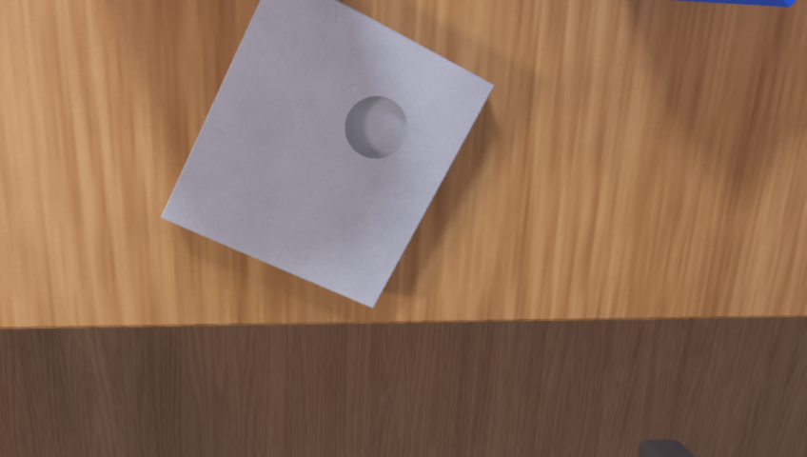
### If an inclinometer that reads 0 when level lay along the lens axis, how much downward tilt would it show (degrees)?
70

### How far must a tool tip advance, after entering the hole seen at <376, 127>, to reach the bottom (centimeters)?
0.7

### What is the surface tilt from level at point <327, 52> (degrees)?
0

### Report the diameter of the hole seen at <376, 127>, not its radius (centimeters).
2.4

